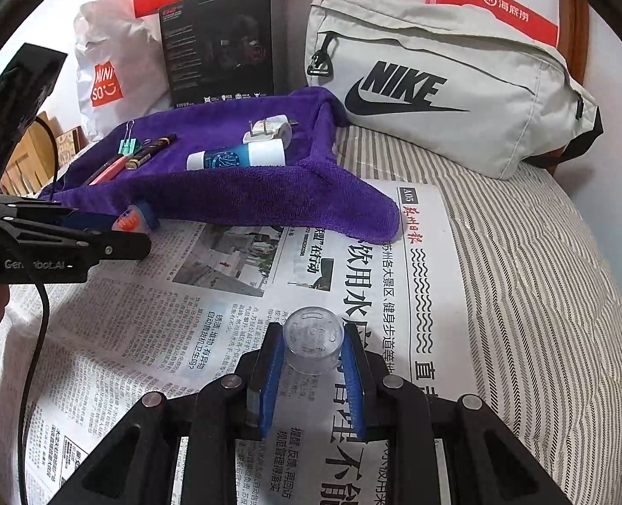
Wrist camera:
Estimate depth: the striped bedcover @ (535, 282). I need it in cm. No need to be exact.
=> 14 centimetres
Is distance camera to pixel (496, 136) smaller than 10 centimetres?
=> No
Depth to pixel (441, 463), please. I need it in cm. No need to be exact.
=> 8 centimetres
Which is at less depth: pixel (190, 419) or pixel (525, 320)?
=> Pixel (190, 419)
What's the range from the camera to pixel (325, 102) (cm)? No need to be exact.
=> 27 centimetres
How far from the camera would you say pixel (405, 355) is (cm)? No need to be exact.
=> 11 centimetres
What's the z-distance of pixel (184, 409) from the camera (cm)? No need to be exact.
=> 6 centimetres
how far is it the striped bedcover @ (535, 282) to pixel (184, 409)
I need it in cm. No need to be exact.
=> 22 centimetres
